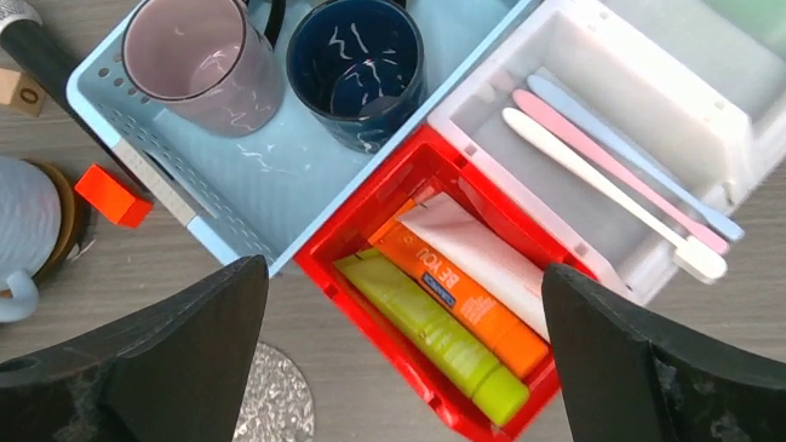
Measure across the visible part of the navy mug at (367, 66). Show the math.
Actual size ≈ 9.5 cm
Opposite edges: (330, 0), (400, 125)
Size in pixels = √((400 - 330)² + (125 - 0)²) = 143 px
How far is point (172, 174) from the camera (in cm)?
36.9
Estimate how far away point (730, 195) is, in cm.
33.7
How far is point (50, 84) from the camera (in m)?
0.418
